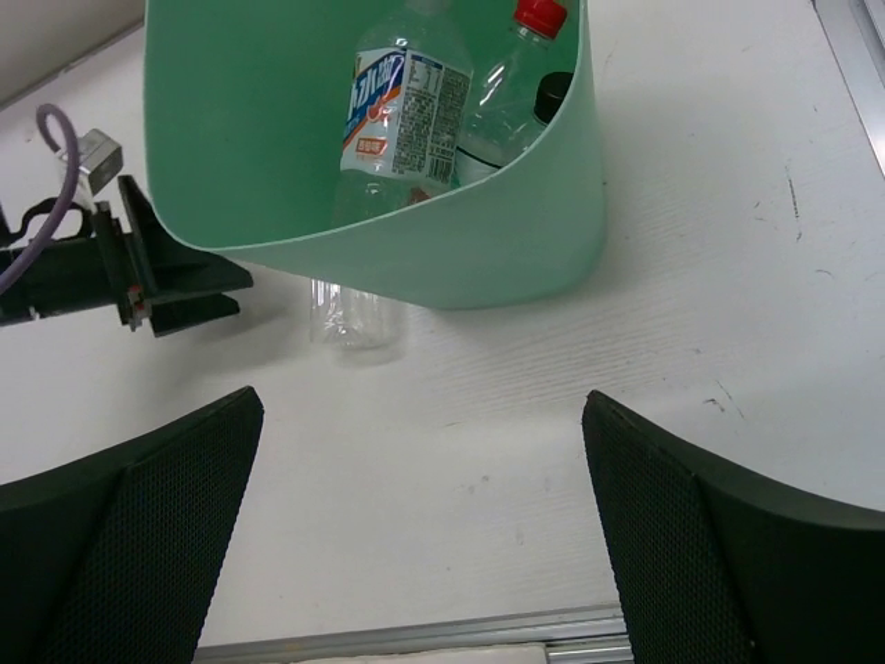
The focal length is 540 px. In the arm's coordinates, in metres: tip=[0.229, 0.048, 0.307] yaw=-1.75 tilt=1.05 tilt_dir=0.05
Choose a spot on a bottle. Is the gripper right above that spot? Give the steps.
Bottle: at (505, 83)
Where the gripper would land: (572, 405)
Error right in the image ~ -0.024 m
Error up in the image ~ 0.210 m
Image right, in the arm's axes = (cos(yaw), sin(yaw)) = (cos(-1.75), sin(-1.75)) = (-0.178, -0.984)
Image up, in the arm's axes = (-sin(yaw), cos(yaw)) = (0.984, -0.178)
Move = error right * image right + error up * image up = -0.024 * (-0.178, -0.984) + 0.210 * (0.984, -0.178) = (0.211, -0.014) m
Goal = tip + move = (0.229, 0.048) + (0.211, -0.014) = (0.440, 0.034) m
Length of the move = sqrt(0.211**2 + (-0.014)**2) = 0.211 m
Lined up (within 0.02 m)? 0.211 >= 0.02, so no
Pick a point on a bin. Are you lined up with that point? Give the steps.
Bin: at (246, 79)
Where the gripper would land: (572, 405)
Error right in the image ~ -0.150 m
Error up in the image ~ 0.182 m
Image right, in the arm's axes = (cos(yaw), sin(yaw)) = (cos(-1.75), sin(-1.75)) = (-0.178, -0.984)
Image up, in the arm's axes = (-sin(yaw), cos(yaw)) = (0.984, -0.178)
Move = error right * image right + error up * image up = -0.150 * (-0.178, -0.984) + 0.182 * (0.984, -0.178) = (0.206, 0.115) m
Goal = tip + move = (0.229, 0.048) + (0.206, 0.115) = (0.435, 0.163) m
Length of the move = sqrt(0.206**2 + 0.115**2) = 0.236 m
Lined up (within 0.02 m)? 0.236 >= 0.02, so no
